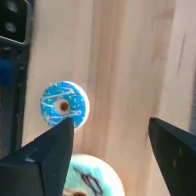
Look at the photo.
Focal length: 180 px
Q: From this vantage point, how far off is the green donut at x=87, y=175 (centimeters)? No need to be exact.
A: 16cm.
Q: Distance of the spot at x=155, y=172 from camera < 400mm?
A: Yes.
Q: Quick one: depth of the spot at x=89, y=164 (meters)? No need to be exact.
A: 0.16m.
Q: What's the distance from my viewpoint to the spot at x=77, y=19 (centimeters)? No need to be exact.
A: 17cm.
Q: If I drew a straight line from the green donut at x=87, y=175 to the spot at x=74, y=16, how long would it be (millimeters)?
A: 149mm.
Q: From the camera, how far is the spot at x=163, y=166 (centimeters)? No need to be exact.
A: 9cm.
